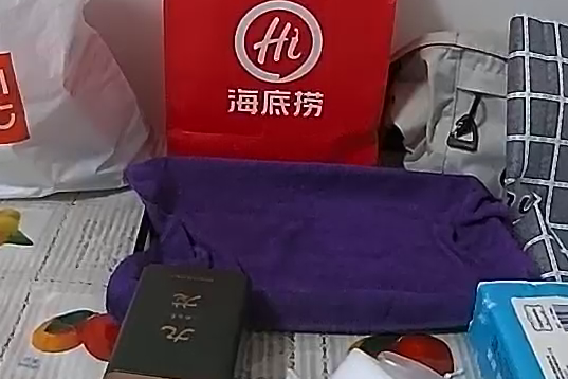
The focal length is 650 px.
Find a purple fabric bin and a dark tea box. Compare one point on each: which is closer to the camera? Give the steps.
Purple fabric bin: pixel (321, 240), depth ≈ 61.0 cm
Dark tea box: pixel (178, 367), depth ≈ 38.0 cm
Comparison: 38.0 < 61.0
Closer: dark tea box
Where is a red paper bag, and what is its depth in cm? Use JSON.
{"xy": [284, 39], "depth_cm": 61.1}
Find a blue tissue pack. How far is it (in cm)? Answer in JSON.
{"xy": [553, 373], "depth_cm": 41.2}
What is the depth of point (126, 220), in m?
0.608
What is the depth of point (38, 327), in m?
0.477
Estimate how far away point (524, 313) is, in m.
0.460
